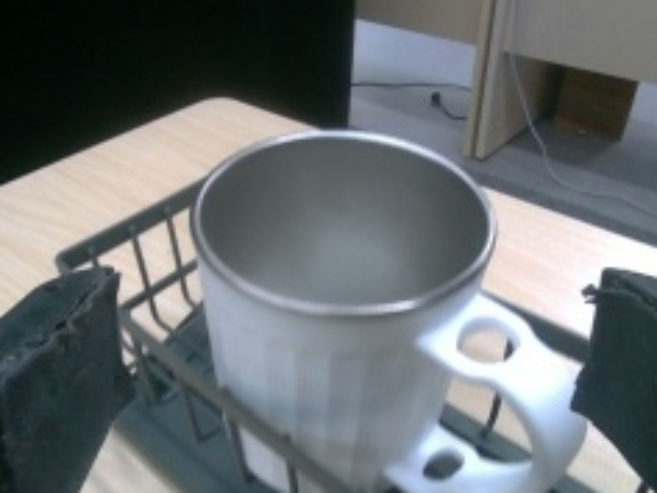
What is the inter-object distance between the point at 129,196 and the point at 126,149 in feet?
0.281

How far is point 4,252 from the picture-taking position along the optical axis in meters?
0.413

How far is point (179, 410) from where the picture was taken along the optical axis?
0.916 feet

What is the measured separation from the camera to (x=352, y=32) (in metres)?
1.681

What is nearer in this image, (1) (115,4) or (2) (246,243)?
(2) (246,243)

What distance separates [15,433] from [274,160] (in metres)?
0.149

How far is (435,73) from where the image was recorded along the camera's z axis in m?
2.440

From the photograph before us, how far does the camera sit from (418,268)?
0.694ft

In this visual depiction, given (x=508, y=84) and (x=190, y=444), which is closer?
(x=190, y=444)

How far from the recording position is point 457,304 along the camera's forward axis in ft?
0.511

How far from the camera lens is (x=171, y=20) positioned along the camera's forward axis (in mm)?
1154

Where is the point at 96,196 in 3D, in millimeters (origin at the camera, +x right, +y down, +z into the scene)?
(-186, -40, 474)

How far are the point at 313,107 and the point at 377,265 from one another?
57.95 inches

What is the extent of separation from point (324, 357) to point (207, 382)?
0.052 meters

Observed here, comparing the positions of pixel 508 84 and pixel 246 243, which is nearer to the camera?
pixel 246 243

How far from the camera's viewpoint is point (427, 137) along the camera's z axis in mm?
1982

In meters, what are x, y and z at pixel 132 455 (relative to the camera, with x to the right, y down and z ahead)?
(-0.094, 0.100, 0.282)

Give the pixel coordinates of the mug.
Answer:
(341, 299)
